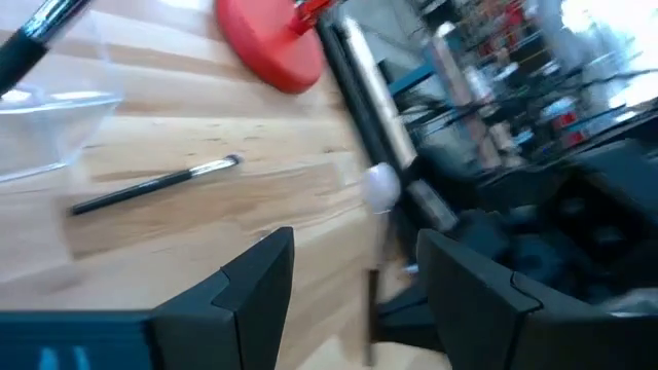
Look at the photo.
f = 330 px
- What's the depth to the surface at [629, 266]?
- The distance from the camera to the surface at [629, 266] is 0.144 m.
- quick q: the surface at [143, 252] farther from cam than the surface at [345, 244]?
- no
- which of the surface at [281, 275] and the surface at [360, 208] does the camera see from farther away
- Of the two, the surface at [281, 275] and the surface at [360, 208], the farther is the surface at [360, 208].
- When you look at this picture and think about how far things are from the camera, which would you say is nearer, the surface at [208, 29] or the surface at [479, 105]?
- Comparing the surface at [208, 29] and the surface at [479, 105], the smaller distance from the camera belongs to the surface at [208, 29].
